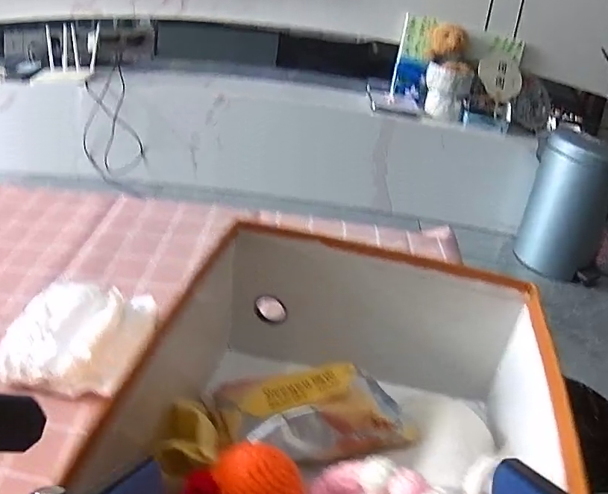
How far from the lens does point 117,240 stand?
0.568 meters

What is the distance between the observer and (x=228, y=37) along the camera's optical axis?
1.731 metres

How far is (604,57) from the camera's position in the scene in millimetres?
1621

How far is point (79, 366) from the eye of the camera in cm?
36.0

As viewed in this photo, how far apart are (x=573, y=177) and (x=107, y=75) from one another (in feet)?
4.597

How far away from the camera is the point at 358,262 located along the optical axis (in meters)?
0.377

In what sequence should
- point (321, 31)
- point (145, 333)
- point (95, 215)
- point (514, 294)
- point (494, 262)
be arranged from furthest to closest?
1. point (321, 31)
2. point (494, 262)
3. point (95, 215)
4. point (145, 333)
5. point (514, 294)

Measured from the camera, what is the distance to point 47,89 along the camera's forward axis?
1.565 meters

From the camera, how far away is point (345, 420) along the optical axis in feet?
1.050

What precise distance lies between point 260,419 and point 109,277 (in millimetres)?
255

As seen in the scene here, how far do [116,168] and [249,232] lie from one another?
142.9 cm

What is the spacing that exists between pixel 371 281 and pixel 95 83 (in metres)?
1.471

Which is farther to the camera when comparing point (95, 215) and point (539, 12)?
point (539, 12)

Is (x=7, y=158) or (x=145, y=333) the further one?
(x=7, y=158)

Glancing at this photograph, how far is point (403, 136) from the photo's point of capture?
1.578 m

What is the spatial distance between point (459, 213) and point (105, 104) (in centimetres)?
112.1

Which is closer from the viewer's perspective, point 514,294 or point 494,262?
point 514,294

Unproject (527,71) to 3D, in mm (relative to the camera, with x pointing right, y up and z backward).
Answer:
(716, 598, -1678)

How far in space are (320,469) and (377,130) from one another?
1354 millimetres

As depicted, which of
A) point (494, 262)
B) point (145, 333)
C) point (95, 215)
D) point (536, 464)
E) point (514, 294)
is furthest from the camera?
point (494, 262)

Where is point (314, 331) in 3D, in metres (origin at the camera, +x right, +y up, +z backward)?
(0.008, -0.062, -0.409)

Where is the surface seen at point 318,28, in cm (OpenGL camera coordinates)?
(3.9, 69.9, -169.3)

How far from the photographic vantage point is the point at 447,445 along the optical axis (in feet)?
1.017
